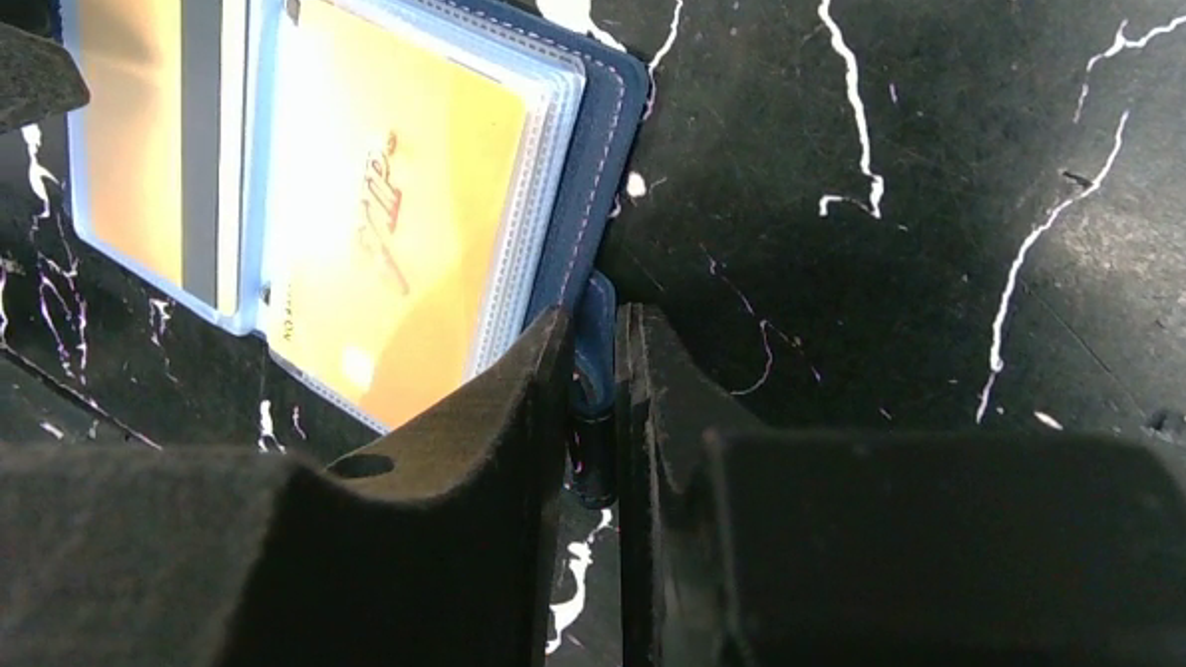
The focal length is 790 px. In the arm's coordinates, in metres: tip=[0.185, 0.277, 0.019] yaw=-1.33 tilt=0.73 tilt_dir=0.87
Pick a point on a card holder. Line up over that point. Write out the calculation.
Card holder: at (329, 134)
Going straight down, the gripper lands at: (600, 315)
Offset right in the picture ≈ -0.057 m
Offset up in the picture ≈ 0.032 m
Picture right, in the arm's axes = (cos(yaw), sin(yaw)) = (cos(-1.33), sin(-1.33)) = (0.238, -0.971)
Picture up, in the arm's axes = (-sin(yaw), cos(yaw)) = (0.971, 0.238)
Move = offset right · picture right + offset up · picture up = -0.057 · (0.238, -0.971) + 0.032 · (0.971, 0.238) = (0.018, 0.063) m
Goal = tip + move = (0.185, 0.277) + (0.018, 0.063) = (0.203, 0.340) m
Length of the move = √(0.018² + 0.063²) = 0.066 m
Lined up before moving (within 0.02 m)? 0.066 ≥ 0.02, so no
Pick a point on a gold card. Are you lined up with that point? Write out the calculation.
Gold card: at (391, 174)
Going straight down, the gripper lands at: (600, 315)
Offset right in the picture ≈ -0.041 m
Offset up in the picture ≈ 0.026 m
Picture right, in the arm's axes = (cos(yaw), sin(yaw)) = (cos(-1.33), sin(-1.33)) = (0.238, -0.971)
Picture up, in the arm's axes = (-sin(yaw), cos(yaw)) = (0.971, 0.238)
Move = offset right · picture right + offset up · picture up = -0.041 · (0.238, -0.971) + 0.026 · (0.971, 0.238) = (0.015, 0.046) m
Goal = tip + move = (0.185, 0.277) + (0.015, 0.046) = (0.200, 0.323) m
Length of the move = √(0.015² + 0.046²) = 0.048 m
Lined up (within 0.02 m)? 0.048 ≥ 0.02, so no
